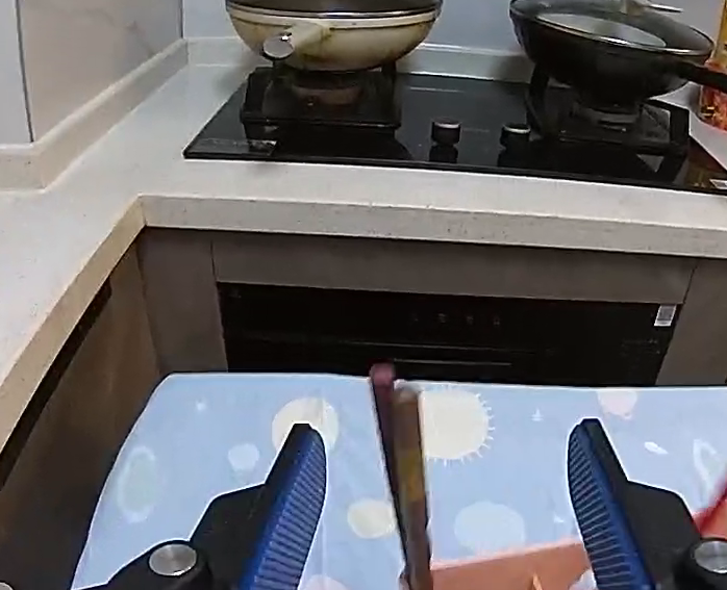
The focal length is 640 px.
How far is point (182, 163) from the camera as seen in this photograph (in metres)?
0.768

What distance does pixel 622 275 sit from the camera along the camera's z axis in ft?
2.408

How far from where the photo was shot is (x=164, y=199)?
2.292 ft

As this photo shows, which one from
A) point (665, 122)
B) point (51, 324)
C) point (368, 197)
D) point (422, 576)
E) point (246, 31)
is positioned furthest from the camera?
point (665, 122)

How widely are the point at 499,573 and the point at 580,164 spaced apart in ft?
2.180

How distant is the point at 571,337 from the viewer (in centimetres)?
79.5

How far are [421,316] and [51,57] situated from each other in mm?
567

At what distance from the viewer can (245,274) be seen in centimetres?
76.1

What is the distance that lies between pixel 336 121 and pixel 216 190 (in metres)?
0.244

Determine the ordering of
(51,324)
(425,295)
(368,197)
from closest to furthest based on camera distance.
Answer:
(51,324) → (368,197) → (425,295)

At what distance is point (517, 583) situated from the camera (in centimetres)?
25.6

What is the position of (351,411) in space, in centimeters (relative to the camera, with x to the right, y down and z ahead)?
(-1.0, 9.1, 49.5)

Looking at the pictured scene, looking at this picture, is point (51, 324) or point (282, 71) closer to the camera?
point (51, 324)

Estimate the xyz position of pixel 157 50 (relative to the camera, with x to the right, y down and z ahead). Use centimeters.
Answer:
(-37.5, -42.5, 104.1)

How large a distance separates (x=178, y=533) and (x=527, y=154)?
2.116ft

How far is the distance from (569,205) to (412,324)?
0.239m

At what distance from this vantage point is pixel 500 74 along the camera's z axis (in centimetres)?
114.3

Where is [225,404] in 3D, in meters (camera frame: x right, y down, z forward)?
(-0.111, 0.087, 0.501)

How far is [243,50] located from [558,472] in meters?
1.010

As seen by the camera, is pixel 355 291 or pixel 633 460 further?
pixel 355 291

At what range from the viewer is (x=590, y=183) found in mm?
766

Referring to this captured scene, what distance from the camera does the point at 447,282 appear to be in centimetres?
75.3

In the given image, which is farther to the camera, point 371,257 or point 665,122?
point 665,122
